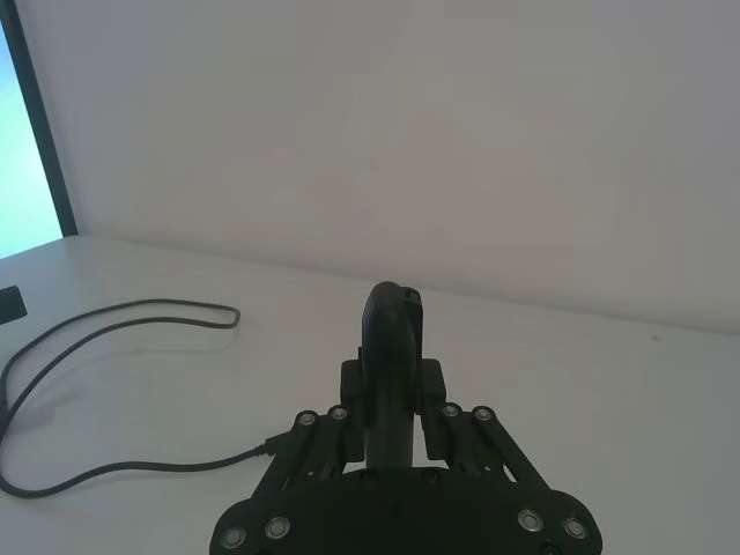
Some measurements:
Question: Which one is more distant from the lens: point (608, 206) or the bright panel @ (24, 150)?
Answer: The bright panel @ (24, 150).

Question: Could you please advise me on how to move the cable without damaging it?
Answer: Lift it gently and avoid yanking it or bending it sharply.

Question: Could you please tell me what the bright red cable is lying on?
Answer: The cable is dark, not red; it's on a pale surface.

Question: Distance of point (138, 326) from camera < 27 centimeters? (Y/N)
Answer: N.

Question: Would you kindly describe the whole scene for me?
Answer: A black gripper is at the bottom of the view, with a dark, rounded upright object between its jaws. A dark cable loops across a pale tabletop on the left, and part of a bright panel with a dark frame shows at the left edge. A plain, light wall fills the background.

